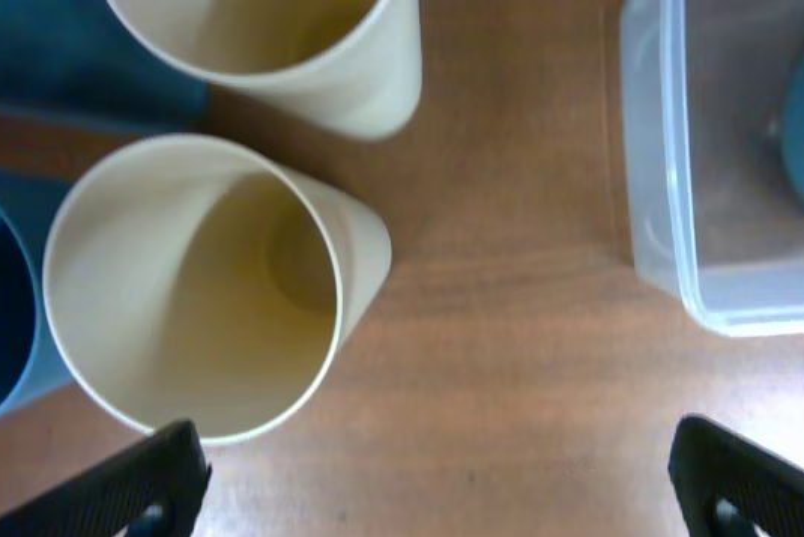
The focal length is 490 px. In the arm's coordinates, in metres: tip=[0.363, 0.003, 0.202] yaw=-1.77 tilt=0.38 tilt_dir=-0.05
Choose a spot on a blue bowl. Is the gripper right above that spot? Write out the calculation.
Blue bowl: at (29, 373)
Where the gripper would land: (461, 300)
Offset right in the picture ≈ -0.128 m
Offset up in the picture ≈ -0.002 m
Picture right, in the arm's axes = (cos(yaw), sin(yaw)) = (cos(-1.77), sin(-1.77)) = (-0.198, -0.980)
Picture up, in the arm's axes = (-sin(yaw), cos(yaw)) = (0.980, -0.198)
Move = offset right * picture right + offset up * picture up = -0.128 * (-0.198, -0.980) + (-0.002) * (0.980, -0.198) = (0.023, 0.126) m
New position = tip + move = (0.363, 0.003) + (0.023, 0.126) = (0.386, 0.129) m
Distance to move = sqrt(0.023^2 + 0.126^2) = 0.128 m
Lined up (within 0.02 m)? 0.128 >= 0.02, so no
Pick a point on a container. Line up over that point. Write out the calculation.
Container: at (767, 273)
Where the gripper would land: (461, 300)
Offset right in the picture ≈ 0.186 m
Offset up in the picture ≈ 0.020 m
Picture right, in the arm's axes = (cos(yaw), sin(yaw)) = (cos(-1.77), sin(-1.77)) = (-0.198, -0.980)
Picture up, in the arm's axes = (-sin(yaw), cos(yaw)) = (0.980, -0.198)
Move = offset right * picture right + offset up * picture up = 0.186 * (-0.198, -0.980) + 0.020 * (0.980, -0.198) = (-0.017, -0.186) m
New position = tip + move = (0.363, 0.003) + (-0.017, -0.186) = (0.346, -0.183) m
Distance to move = sqrt((-0.017)^2 + (-0.186)^2) = 0.187 m
Lined up before the move (within 0.02 m)? 0.187 >= 0.02, so no
